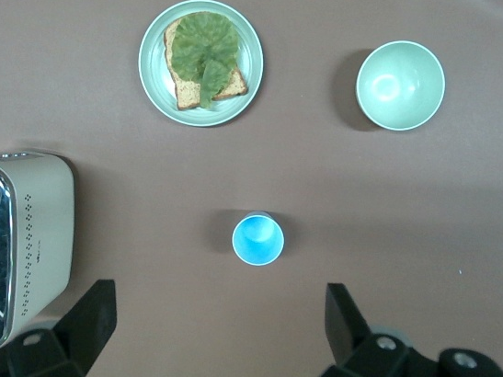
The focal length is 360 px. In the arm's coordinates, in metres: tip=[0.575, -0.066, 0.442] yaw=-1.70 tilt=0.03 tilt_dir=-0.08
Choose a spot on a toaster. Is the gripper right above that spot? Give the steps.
Toaster: at (8, 199)
Spot straight below the gripper: (238, 190)
Offset right in the image ≈ -0.280 m
Offset up in the image ≈ 0.013 m (measured parallel to the ground, though from here the point appears below the landing spot)
Image right, in the arm's axes = (cos(yaw), sin(yaw)) = (cos(-1.70), sin(-1.70)) = (-0.129, -0.992)
Image up, in the arm's axes = (-sin(yaw), cos(yaw)) = (0.992, -0.129)
Move = offset right × image right + offset up × image up = -0.280 × (-0.129, -0.992) + 0.013 × (0.992, -0.129) = (0.049, 0.276) m
Goal = tip + move = (0.575, -0.066) + (0.049, 0.276) = (0.624, 0.210) m
Length of the move = √(0.049² + 0.276²) = 0.280 m
Lined up (within 0.02 m)? 0.280 ≥ 0.02, so no
